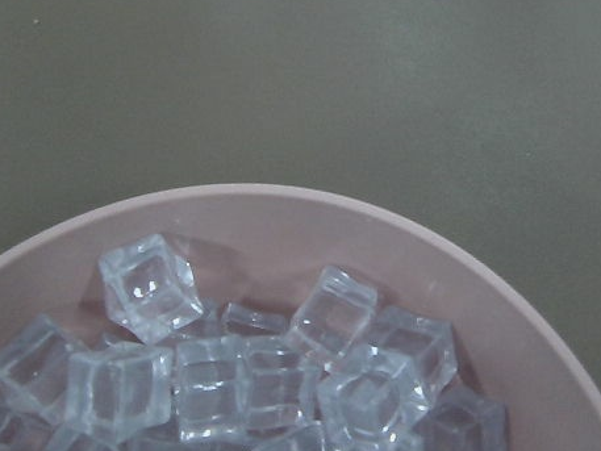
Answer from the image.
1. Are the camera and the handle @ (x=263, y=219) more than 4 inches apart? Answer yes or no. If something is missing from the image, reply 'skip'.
skip
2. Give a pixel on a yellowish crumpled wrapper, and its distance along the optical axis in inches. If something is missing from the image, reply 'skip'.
skip
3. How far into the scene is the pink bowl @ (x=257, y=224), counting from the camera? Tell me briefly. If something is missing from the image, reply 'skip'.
About 7.2 inches from the camera.
